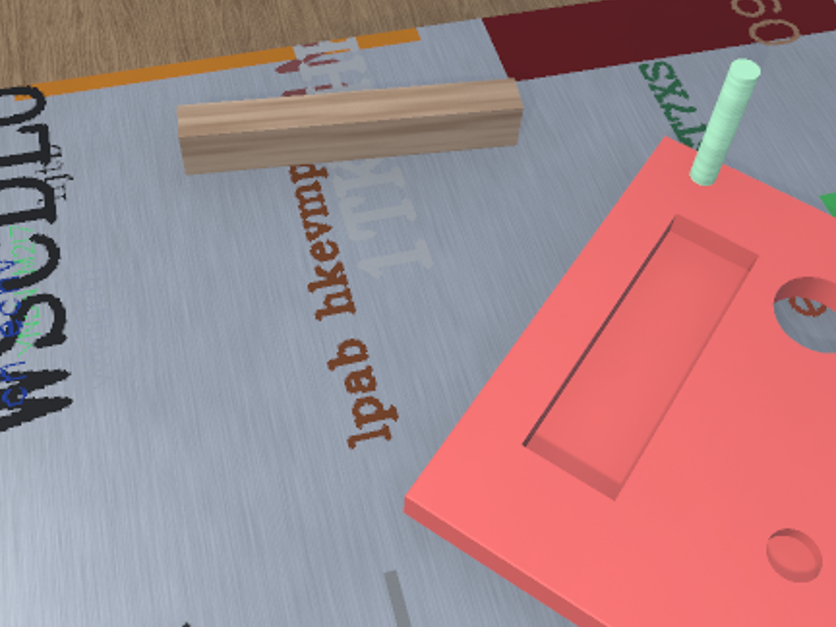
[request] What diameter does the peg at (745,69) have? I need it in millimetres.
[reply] Around 9 mm.
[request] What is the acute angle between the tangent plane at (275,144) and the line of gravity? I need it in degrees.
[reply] Around 0°.
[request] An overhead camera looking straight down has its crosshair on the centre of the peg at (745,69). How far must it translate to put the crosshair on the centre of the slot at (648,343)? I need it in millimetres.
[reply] Around 75 mm.
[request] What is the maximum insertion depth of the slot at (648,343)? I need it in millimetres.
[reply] Around 10 mm.
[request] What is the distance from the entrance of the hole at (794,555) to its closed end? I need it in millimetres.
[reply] Around 5 mm.
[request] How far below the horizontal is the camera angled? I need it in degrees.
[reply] Around 56°.
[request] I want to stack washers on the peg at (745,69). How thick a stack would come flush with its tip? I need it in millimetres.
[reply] Around 51 mm.
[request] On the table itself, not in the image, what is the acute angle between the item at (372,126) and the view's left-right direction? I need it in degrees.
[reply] Around 9°.
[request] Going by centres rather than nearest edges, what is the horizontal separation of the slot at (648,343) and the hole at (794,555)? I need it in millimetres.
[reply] Around 74 mm.
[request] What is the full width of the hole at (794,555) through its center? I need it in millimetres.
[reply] Around 15 mm.
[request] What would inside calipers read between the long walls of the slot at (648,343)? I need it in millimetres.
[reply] Around 30 mm.
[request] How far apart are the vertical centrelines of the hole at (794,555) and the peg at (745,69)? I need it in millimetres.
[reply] Around 136 mm.
